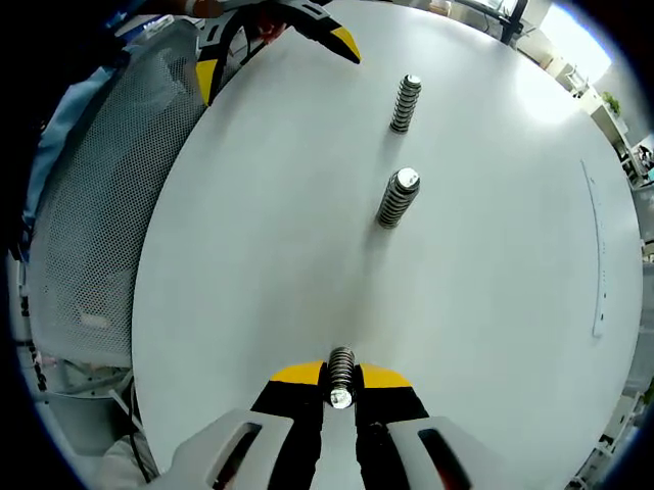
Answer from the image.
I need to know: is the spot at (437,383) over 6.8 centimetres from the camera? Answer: Yes.
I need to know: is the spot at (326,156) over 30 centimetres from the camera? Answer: No.
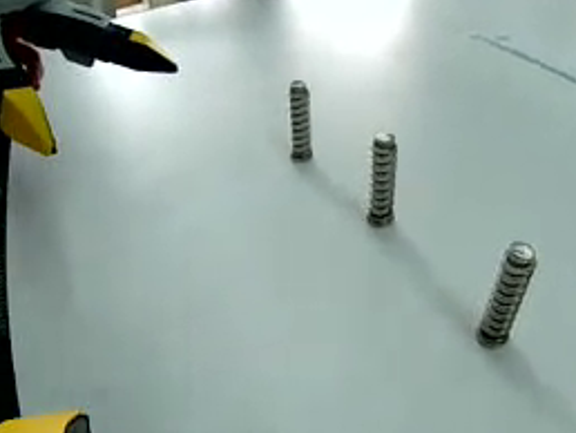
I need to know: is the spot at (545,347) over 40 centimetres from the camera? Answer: No.
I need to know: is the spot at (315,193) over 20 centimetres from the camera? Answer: Yes.
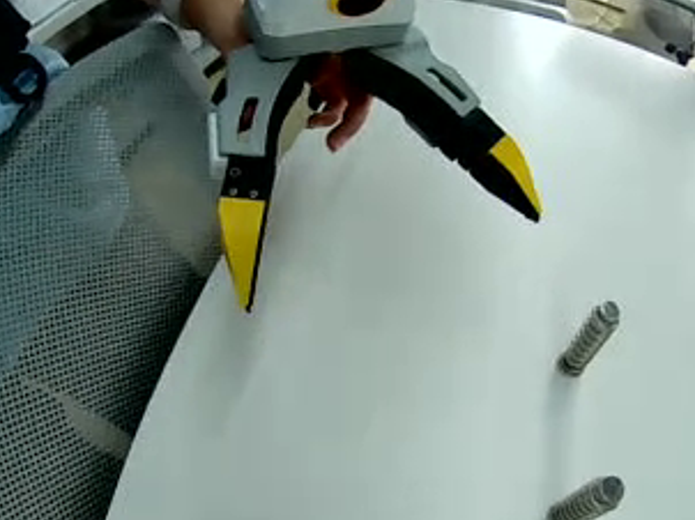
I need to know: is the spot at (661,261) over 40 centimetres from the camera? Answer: No.
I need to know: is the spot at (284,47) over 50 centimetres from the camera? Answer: No.
